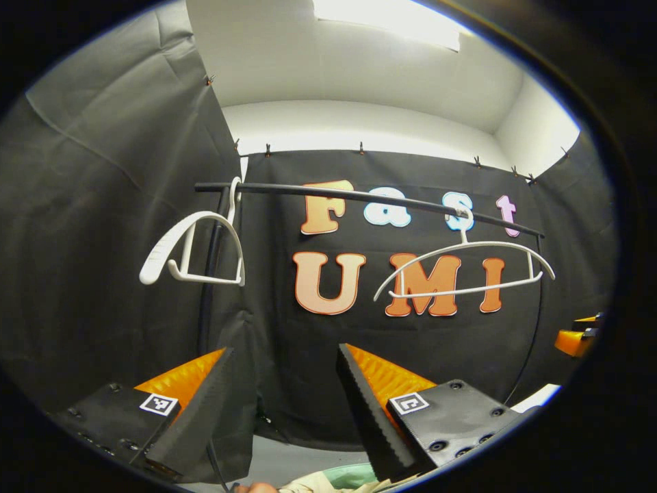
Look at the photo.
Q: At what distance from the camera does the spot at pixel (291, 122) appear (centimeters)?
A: 181.7
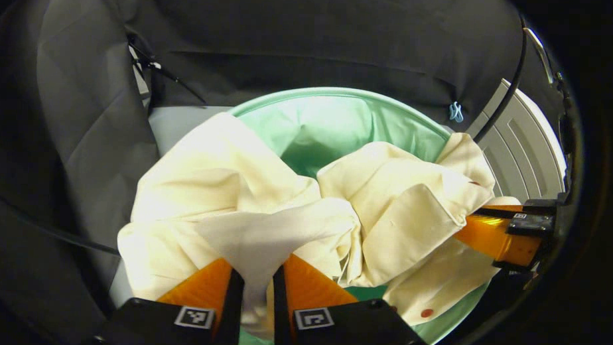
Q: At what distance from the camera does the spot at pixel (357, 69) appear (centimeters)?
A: 76.1
